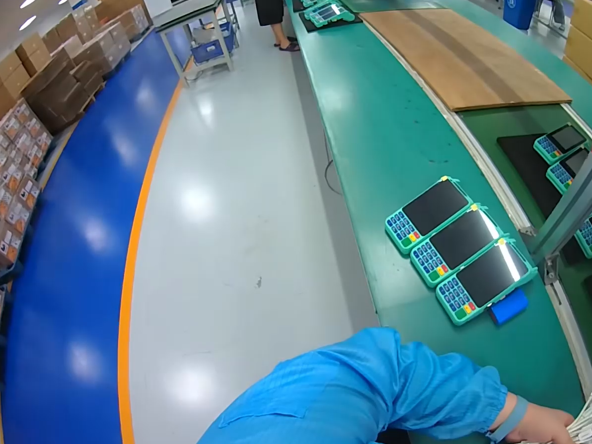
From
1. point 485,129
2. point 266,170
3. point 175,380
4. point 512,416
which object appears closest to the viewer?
point 512,416

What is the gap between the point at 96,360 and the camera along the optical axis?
1.304m

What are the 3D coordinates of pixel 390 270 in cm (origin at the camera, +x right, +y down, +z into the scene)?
(15.4, 7.9, 48.3)

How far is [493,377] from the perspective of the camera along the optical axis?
0.292 meters

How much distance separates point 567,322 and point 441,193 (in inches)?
18.84

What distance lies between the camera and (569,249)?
0.393 meters

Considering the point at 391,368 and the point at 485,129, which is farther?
the point at 485,129

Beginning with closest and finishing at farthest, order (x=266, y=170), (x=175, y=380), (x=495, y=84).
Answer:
1. (x=495, y=84)
2. (x=175, y=380)
3. (x=266, y=170)

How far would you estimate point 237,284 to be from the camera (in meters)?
1.381

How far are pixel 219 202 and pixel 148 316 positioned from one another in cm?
73.5

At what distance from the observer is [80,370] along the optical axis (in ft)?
4.397

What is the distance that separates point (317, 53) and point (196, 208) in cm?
110.8

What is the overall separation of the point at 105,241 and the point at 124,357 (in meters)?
0.955

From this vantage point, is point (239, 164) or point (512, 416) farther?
point (239, 164)

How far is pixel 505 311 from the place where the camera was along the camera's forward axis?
36.8 centimetres

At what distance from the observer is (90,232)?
1.953 meters

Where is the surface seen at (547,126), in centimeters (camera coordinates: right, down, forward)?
(65.1, -27.2, 57.8)

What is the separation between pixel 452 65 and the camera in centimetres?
78.0

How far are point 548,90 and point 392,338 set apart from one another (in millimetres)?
891

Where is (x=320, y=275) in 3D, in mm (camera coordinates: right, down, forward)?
(106, 234, 1320)

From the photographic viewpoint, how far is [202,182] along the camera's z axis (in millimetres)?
1823

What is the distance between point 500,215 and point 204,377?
1.194 m

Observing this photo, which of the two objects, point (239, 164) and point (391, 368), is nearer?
point (391, 368)
